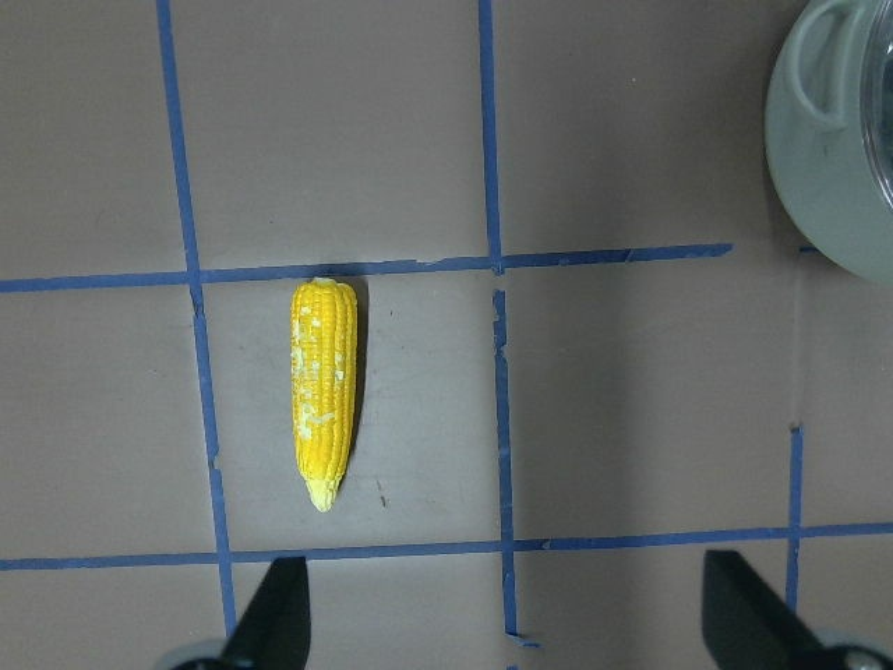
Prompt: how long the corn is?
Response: Approximately 182mm.

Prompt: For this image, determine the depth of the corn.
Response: It's about 468mm away.

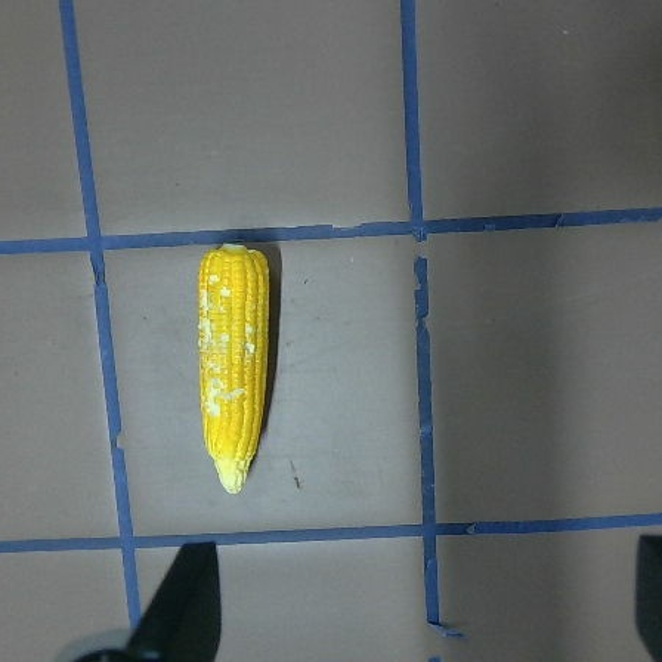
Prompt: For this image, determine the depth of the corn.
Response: It's about 463mm away.

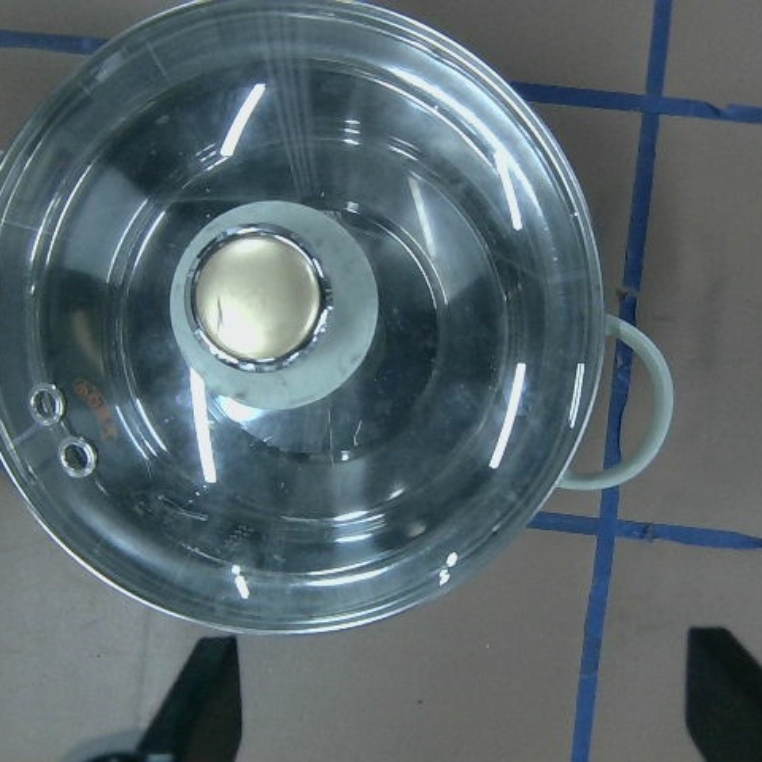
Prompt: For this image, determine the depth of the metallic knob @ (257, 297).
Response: It's about 219mm away.

